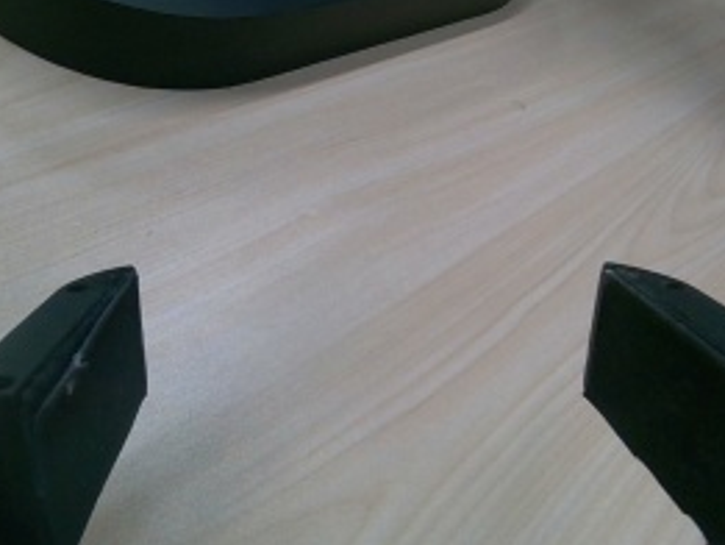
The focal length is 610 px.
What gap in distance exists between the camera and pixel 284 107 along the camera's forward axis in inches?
8.22

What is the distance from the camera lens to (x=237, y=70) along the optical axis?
198 mm

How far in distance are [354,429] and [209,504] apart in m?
0.042

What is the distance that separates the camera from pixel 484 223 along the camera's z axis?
0.218 m

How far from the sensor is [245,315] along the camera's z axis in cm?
16.3

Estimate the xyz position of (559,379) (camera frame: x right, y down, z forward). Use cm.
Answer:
(6.1, 3.3, 19.5)

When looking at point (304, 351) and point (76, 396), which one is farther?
point (304, 351)

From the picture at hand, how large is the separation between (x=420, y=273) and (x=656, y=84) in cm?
21.0

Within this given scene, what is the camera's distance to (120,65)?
0.586 ft

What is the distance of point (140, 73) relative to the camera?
0.183 meters

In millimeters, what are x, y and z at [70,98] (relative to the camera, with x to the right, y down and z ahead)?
(-89, -53, 175)

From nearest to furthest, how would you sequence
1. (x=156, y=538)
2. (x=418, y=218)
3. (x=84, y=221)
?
(x=156, y=538)
(x=84, y=221)
(x=418, y=218)

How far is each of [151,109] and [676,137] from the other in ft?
0.814

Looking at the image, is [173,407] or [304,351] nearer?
[173,407]

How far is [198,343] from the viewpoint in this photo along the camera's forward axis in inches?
6.03

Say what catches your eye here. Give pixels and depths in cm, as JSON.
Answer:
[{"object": "tray", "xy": [179, 54], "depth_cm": 18.0}]

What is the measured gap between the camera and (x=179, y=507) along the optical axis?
5.21 inches

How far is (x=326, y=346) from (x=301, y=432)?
0.026m
